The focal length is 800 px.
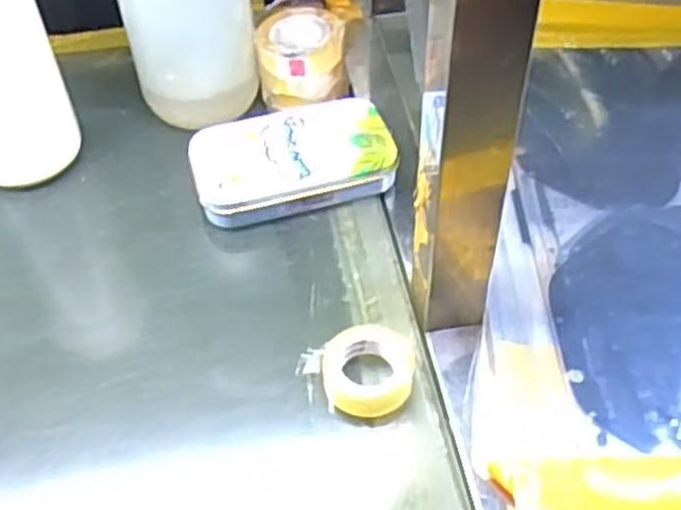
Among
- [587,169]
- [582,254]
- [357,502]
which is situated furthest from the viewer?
[587,169]

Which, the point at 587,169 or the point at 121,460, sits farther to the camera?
the point at 587,169

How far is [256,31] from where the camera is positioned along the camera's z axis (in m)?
0.454

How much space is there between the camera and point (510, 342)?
37.2 cm

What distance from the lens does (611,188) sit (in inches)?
17.26

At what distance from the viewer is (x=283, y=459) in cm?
35.1

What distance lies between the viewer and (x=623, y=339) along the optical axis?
1.220ft

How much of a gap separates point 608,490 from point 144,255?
250mm

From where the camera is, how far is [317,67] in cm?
45.0

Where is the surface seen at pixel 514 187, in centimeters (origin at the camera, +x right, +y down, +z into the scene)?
(9.5, -3.7, 44.0)

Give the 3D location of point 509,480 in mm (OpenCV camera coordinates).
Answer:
(70, 93, 331)

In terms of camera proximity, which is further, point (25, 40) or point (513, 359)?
point (25, 40)

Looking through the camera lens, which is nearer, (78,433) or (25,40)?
(78,433)

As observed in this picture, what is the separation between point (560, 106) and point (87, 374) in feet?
1.031

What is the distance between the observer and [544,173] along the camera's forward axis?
1.470ft

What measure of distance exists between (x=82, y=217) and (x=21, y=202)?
3.8cm

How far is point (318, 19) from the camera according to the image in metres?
0.458

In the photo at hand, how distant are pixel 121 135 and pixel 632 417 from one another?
32.0 cm

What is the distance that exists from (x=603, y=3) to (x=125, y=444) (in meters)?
0.422

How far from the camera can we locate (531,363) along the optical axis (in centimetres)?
36.4

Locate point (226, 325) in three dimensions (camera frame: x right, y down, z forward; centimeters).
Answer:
(-5.5, 3.4, 38.7)

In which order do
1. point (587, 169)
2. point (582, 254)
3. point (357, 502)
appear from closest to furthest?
point (357, 502)
point (582, 254)
point (587, 169)
